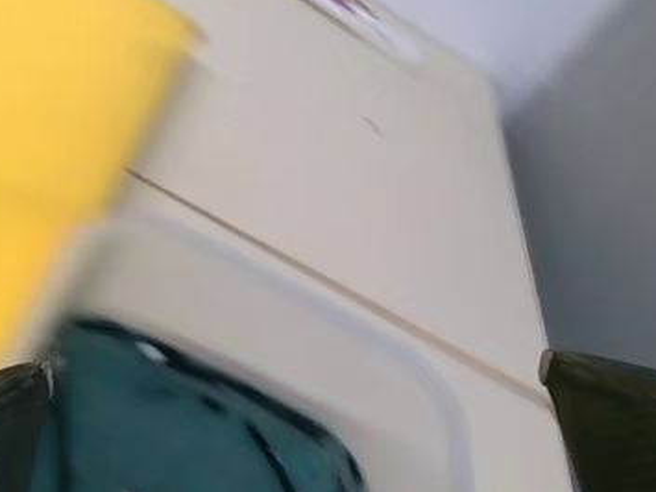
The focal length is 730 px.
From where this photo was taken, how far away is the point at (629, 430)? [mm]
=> ~85 mm.
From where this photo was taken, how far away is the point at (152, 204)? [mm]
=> ~344 mm.
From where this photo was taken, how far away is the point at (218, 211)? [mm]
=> ~380 mm.
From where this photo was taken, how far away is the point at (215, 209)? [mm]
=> ~379 mm.
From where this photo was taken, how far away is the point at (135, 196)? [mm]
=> ~338 mm.
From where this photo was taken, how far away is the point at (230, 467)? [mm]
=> ~241 mm.
